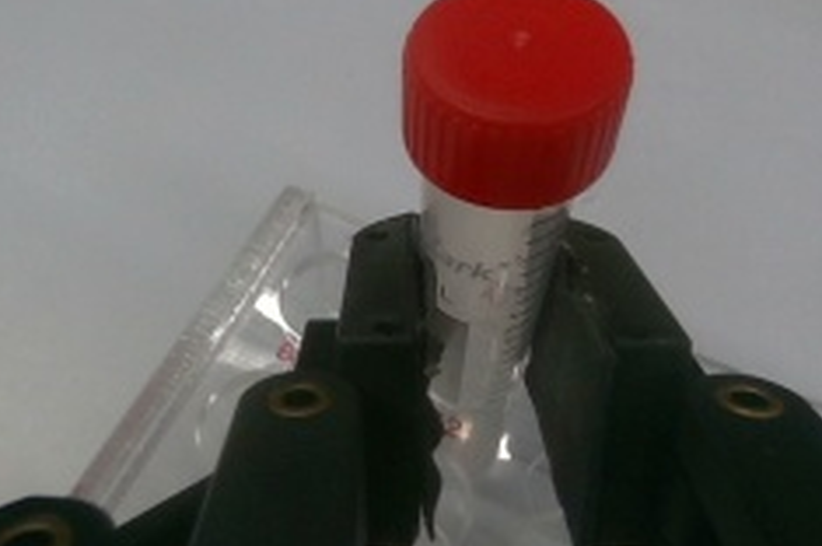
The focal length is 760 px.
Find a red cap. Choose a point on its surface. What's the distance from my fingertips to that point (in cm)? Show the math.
Where the fingertips would meet: pixel (464, 285), depth ~ 11.2 cm
Red cap: pixel (515, 43), depth ~ 5.5 cm
Forward = object depth - fingertip depth = 5.5 - 11.2 = -5.7 cm
Right of the fingertips ~ -0.1 cm
Down from the fingertips ~ -2.1 cm
Total distance = sqrt(forward**2 + right**2 + down**2) = sqrt((-5.7)**2 + (-0.1)**2 + (-2.1)**2) = 6.1 cm
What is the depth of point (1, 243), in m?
0.209
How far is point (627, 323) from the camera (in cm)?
7.6
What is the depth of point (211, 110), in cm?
23.9
